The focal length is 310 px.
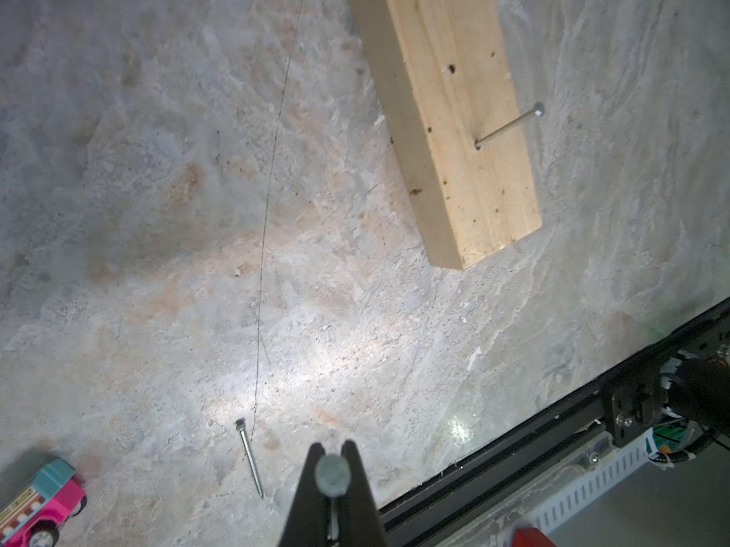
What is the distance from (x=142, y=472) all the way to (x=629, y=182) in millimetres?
493

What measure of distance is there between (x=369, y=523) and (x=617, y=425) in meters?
0.415

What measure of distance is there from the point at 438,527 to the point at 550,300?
227mm

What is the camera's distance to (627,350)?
37.3cm

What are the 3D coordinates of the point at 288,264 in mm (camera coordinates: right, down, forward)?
(-55, -6, 213)

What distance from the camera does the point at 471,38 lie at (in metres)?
0.208

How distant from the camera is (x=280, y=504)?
22.6 centimetres

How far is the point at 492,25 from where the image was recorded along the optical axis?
8.40 inches

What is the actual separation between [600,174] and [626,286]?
12.1 centimetres

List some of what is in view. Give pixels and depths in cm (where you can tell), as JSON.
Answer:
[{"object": "loose nail", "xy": [248, 452], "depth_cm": 20.9}, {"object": "block nail", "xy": [508, 126]}, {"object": "held nail", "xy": [332, 475], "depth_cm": 7.4}]

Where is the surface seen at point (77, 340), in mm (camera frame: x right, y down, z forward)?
(-174, 38, 167)

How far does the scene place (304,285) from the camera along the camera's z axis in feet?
0.718

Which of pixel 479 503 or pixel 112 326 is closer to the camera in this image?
pixel 112 326

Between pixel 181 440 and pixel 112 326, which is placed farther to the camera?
pixel 181 440

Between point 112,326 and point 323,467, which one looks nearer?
point 323,467

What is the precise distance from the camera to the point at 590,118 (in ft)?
1.036

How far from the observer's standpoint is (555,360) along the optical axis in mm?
330

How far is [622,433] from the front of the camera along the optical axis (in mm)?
368
